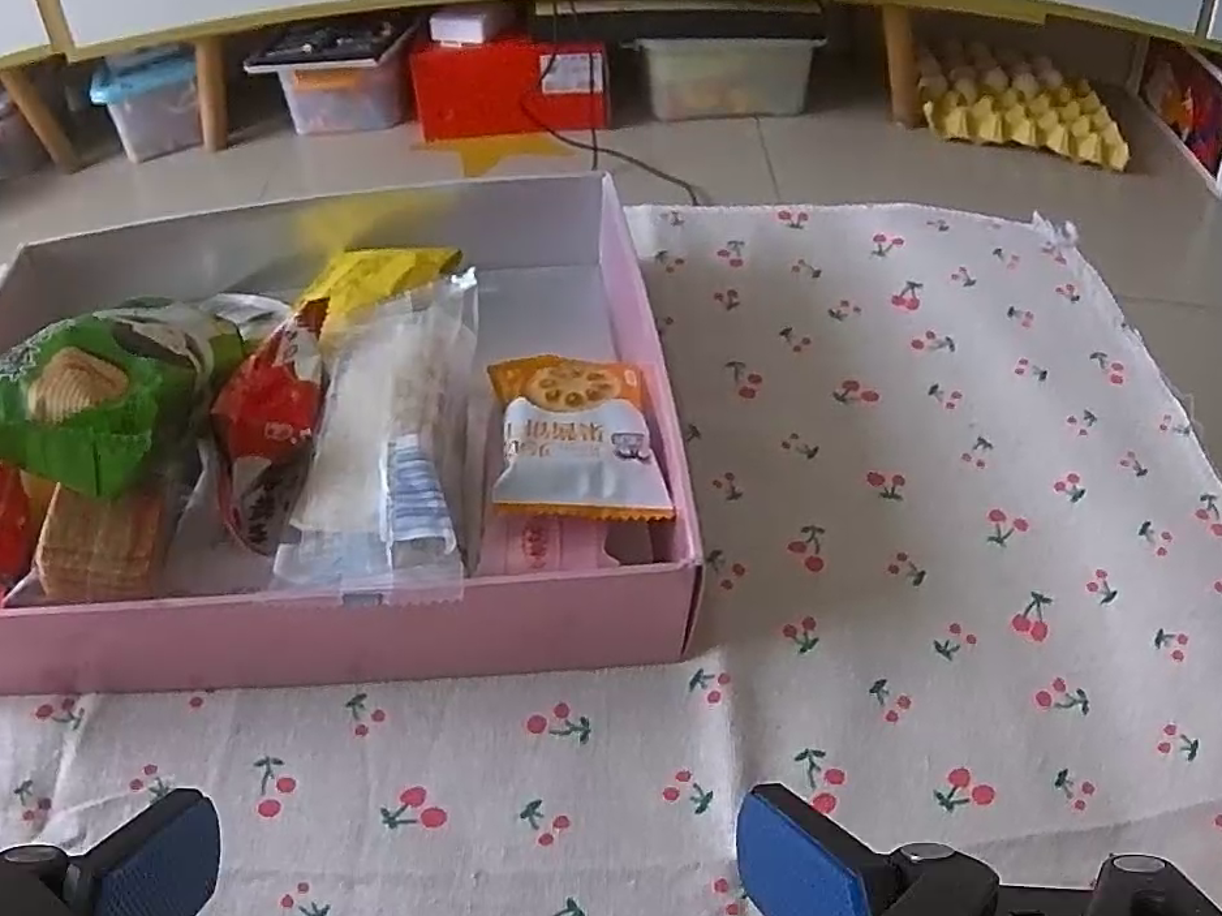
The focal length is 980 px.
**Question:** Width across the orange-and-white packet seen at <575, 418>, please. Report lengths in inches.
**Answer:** 1.7 in

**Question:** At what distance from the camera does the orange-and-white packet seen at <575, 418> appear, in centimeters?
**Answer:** 28.1 cm

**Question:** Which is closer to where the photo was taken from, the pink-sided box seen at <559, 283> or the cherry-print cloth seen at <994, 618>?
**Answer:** the cherry-print cloth

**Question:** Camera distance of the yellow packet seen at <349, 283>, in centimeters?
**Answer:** 34.4 cm

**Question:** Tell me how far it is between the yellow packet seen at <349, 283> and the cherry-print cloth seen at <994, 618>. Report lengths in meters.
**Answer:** 0.249 m

